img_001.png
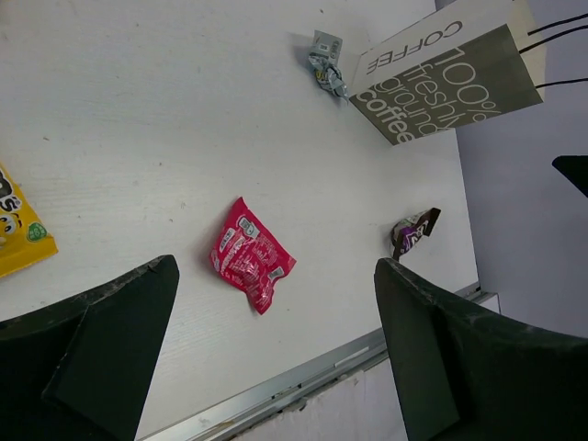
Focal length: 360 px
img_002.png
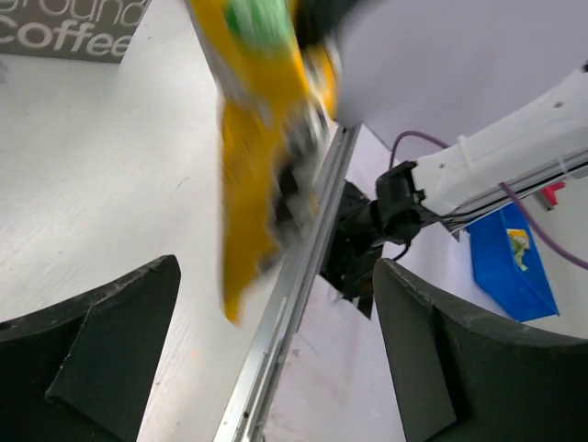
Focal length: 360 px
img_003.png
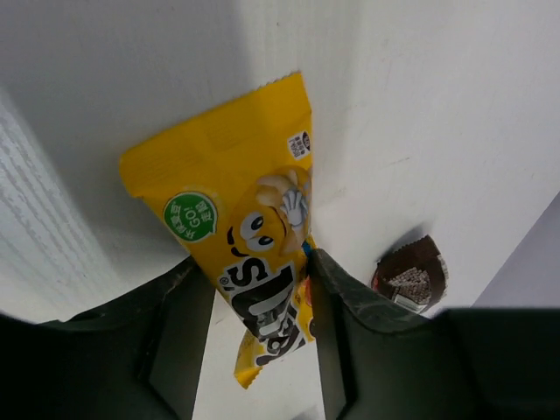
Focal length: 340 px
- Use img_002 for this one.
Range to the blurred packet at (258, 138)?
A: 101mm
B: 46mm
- A
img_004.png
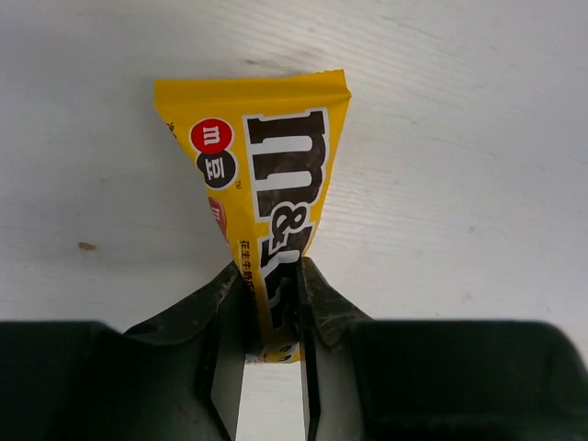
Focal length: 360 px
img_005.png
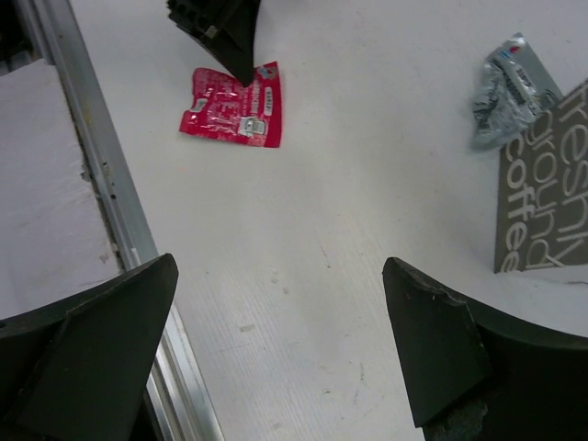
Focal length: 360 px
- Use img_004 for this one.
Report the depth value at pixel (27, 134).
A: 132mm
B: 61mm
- A
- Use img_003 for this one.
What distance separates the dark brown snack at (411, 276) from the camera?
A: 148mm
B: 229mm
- B
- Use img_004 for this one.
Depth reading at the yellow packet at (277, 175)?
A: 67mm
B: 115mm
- B
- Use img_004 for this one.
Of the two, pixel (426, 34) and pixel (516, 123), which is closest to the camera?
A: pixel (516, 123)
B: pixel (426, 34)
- B
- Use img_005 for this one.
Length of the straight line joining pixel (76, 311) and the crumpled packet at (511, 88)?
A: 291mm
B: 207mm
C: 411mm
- C
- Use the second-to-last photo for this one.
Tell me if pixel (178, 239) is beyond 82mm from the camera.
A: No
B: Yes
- B
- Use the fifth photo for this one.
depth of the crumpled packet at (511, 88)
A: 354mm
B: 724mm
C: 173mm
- A
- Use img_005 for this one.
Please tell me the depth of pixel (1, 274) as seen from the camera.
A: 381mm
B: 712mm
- A
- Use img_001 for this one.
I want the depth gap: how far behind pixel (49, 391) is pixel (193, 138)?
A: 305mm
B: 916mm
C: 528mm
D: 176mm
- A
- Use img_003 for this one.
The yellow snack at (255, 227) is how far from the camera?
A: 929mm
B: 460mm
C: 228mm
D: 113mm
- D
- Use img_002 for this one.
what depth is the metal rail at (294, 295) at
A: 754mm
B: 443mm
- B
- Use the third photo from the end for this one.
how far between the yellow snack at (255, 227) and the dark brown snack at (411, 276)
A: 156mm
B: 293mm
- A
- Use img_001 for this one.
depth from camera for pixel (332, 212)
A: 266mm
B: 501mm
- B
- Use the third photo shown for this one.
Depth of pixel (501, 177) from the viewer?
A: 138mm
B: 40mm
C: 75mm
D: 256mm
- D
